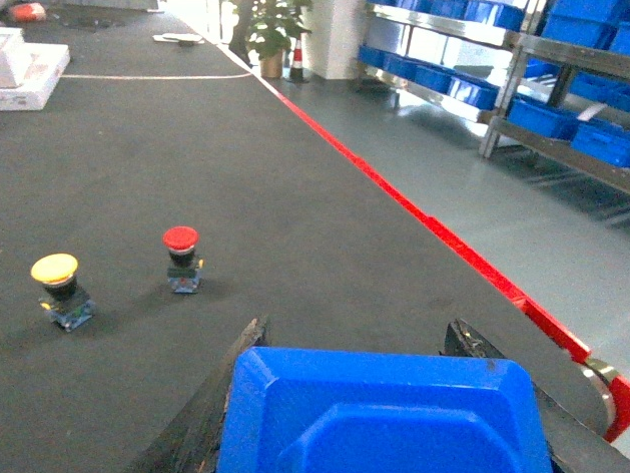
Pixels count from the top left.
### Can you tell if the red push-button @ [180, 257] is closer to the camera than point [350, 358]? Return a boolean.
False

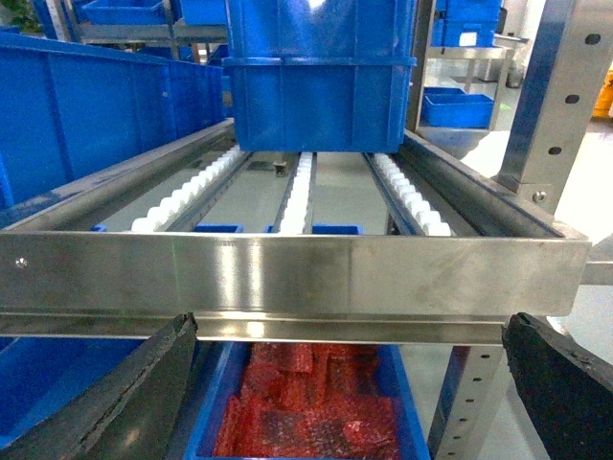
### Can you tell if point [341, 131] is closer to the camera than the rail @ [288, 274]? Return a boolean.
False

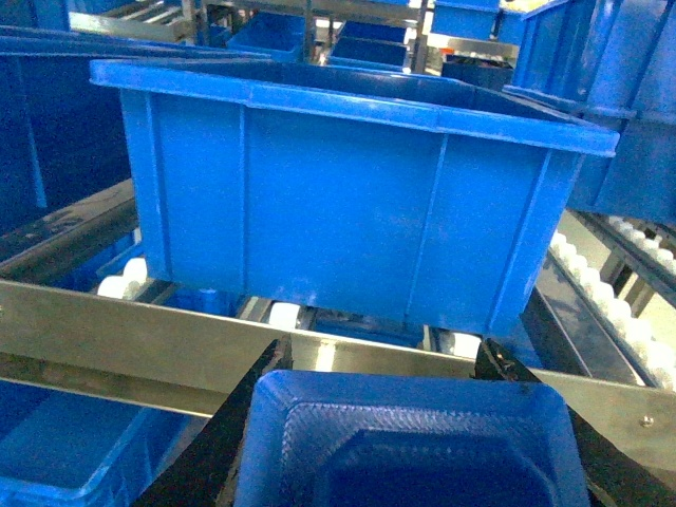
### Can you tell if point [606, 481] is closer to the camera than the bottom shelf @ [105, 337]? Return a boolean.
True

